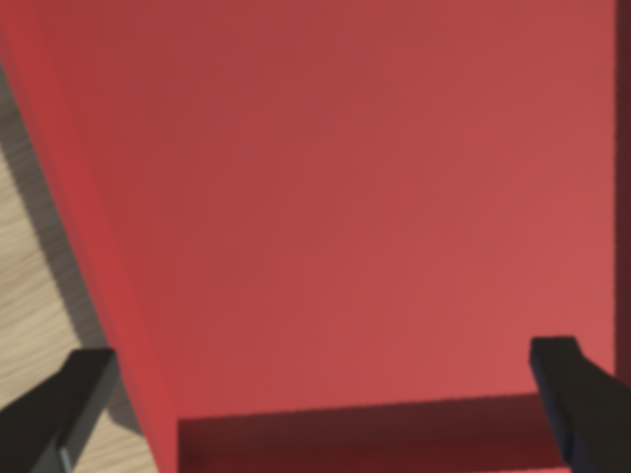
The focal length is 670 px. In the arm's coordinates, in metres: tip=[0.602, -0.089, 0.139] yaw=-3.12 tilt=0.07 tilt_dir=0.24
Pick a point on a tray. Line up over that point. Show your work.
Tray: at (351, 89)
Going straight down, the gripper lands at: (362, 137)
Error right in the picture ≈ -0.004 m
Error up in the picture ≈ 0.017 m
Picture right, in the arm's axes = (cos(yaw), sin(yaw)) = (cos(-3.12), sin(-3.12)) = (-1.000, -0.022)
Picture up, in the arm's axes = (-sin(yaw), cos(yaw)) = (0.022, -1.000)
Move = error right · picture right + error up · picture up = -0.004 · (-1.000, -0.022) + 0.017 · (0.022, -1.000) = (0.004, -0.017) m
New position = tip + move = (0.602, -0.089) + (0.004, -0.017) = (0.606, -0.106) m
Length of the move = √(0.004² + (-0.017)²) = 0.017 m
Already lined up (within 0.02 m)? 0.017 < 0.02, so yes
